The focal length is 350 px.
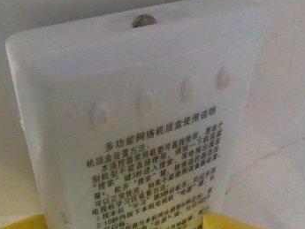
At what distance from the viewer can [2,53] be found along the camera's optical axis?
0.231ft

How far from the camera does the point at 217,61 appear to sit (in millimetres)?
72

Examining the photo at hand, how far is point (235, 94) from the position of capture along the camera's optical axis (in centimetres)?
8.0

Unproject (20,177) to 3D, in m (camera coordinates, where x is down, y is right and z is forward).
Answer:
(0.017, -0.036, 0.092)

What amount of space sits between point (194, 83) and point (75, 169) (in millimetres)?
29

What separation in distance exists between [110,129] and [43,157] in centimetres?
1.4

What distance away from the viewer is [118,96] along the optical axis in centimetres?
6.4

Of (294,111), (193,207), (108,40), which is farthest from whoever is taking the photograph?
(294,111)

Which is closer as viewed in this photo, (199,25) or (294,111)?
(199,25)

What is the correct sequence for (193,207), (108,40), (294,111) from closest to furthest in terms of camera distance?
(108,40) < (193,207) < (294,111)

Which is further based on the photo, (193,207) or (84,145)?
(193,207)

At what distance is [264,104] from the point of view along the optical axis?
0.11 m

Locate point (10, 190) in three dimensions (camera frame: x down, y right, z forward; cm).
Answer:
(2.1, -3.9, 9.3)

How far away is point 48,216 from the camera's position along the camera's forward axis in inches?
3.00

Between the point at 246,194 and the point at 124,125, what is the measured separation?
0.09 m

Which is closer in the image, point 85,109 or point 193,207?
point 85,109

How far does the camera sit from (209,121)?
3.13 inches

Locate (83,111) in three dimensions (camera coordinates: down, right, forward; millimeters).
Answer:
(-1, -12, 62)

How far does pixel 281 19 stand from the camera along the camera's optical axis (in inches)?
3.67

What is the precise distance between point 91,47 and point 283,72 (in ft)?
0.22

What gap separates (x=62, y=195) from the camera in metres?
0.07

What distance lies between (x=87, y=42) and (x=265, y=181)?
10.3cm
